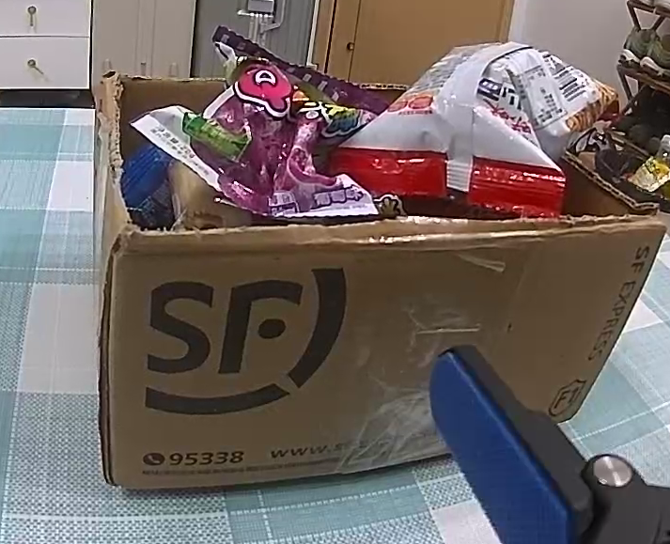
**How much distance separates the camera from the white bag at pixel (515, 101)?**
Roughly 18.9cm.

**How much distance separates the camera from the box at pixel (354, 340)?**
Roughly 16.6cm.

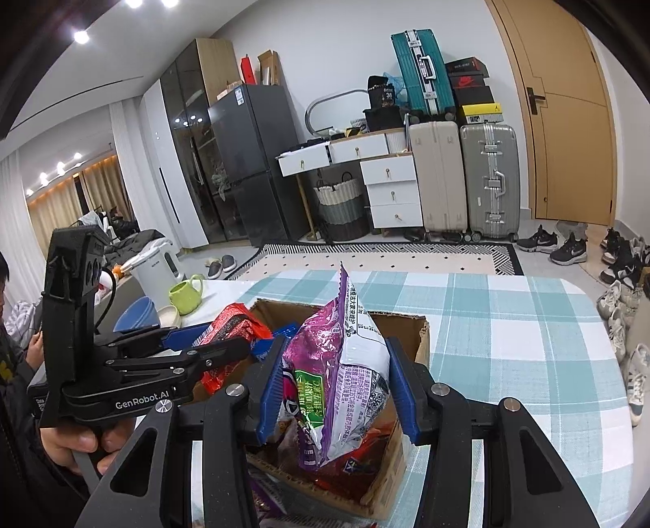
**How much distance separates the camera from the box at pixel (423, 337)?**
Roughly 17.5cm.

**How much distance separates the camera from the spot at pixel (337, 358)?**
Roughly 10.0cm.

